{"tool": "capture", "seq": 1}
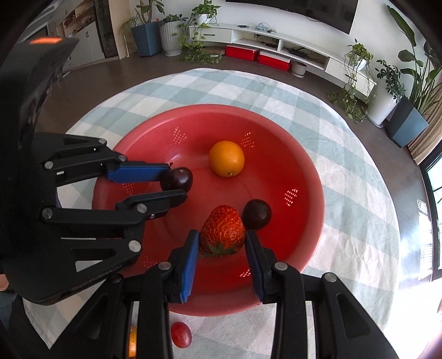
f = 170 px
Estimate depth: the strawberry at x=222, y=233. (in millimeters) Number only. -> 114
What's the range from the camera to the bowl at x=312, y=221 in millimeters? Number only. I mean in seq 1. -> 115
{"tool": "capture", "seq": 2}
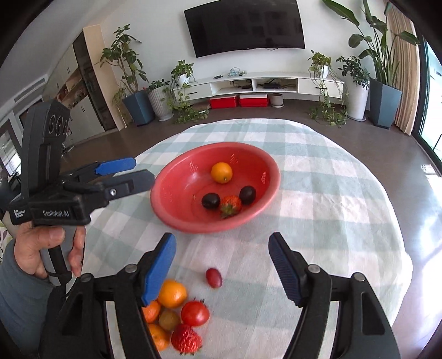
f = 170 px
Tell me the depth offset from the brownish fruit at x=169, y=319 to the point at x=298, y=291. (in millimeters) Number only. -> -84
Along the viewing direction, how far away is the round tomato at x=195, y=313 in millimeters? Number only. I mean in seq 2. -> 146
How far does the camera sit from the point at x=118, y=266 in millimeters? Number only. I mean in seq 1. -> 69
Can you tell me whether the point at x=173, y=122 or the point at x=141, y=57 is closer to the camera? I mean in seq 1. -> point at x=173, y=122
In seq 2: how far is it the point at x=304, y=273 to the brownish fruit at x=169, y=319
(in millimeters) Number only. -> 164
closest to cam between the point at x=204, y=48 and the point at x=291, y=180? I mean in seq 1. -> point at x=291, y=180
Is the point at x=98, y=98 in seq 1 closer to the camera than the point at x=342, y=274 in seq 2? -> no
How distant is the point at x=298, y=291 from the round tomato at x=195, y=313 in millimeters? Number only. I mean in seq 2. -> 136
